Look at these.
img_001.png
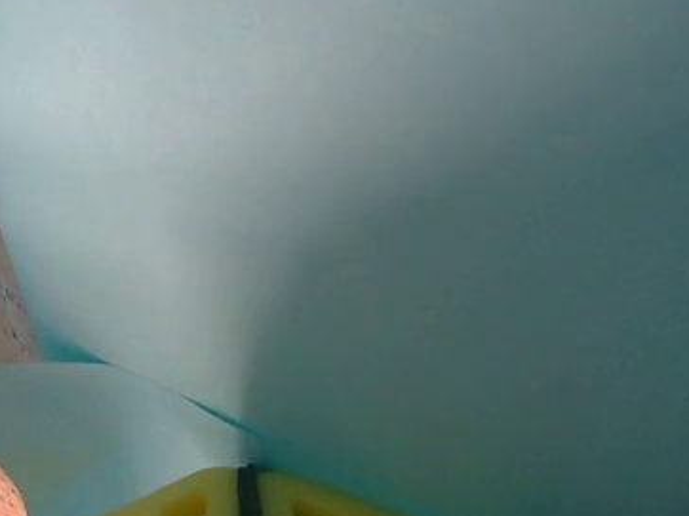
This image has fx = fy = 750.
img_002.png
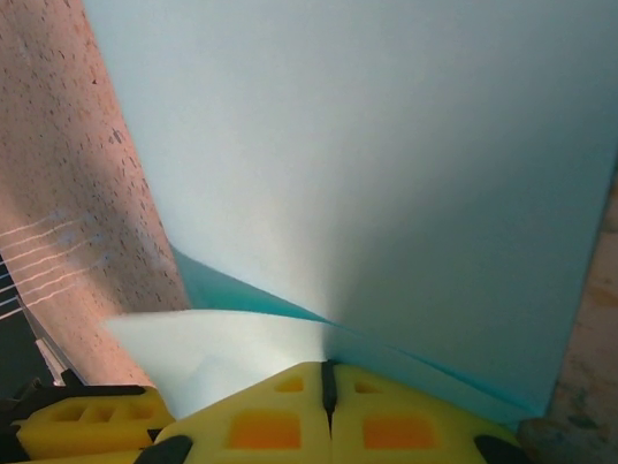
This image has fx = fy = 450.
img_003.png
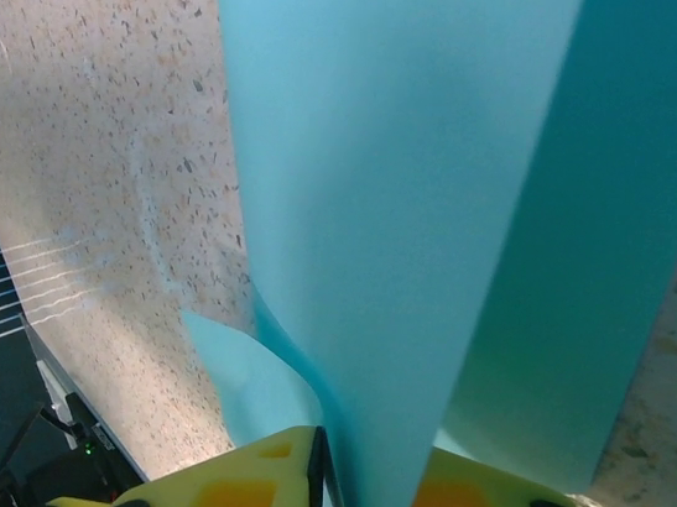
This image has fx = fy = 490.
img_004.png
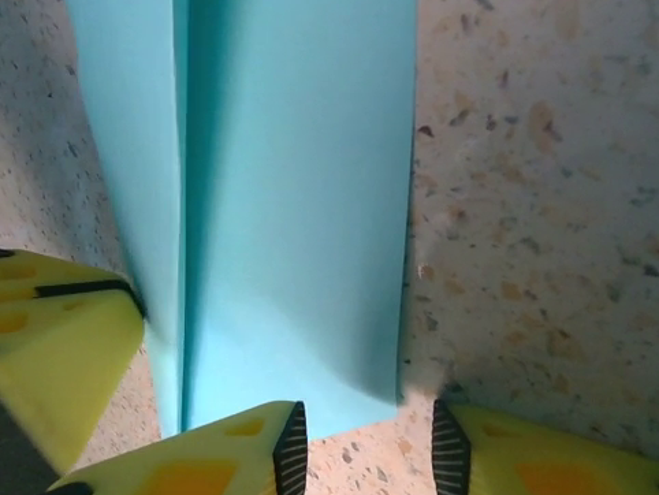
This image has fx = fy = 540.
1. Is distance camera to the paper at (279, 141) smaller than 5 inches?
yes
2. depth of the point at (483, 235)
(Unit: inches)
2.9
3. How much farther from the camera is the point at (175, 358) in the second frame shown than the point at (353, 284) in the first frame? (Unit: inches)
2.9
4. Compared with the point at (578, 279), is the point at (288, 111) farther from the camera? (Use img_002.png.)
yes
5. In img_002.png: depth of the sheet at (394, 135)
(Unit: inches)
2.3
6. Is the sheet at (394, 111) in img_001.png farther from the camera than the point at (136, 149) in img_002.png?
no
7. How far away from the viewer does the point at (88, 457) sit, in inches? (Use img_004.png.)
12.2
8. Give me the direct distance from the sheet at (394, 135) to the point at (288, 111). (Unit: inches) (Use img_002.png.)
0.8
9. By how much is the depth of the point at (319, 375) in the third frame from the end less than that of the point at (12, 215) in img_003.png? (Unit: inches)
13.2
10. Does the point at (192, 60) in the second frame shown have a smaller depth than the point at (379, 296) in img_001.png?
no
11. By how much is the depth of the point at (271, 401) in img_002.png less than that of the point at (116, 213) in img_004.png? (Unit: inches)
3.1
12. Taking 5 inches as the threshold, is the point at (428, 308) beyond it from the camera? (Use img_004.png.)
no
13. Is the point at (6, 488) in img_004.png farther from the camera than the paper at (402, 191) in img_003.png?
yes
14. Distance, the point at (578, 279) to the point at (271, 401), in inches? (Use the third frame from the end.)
1.9
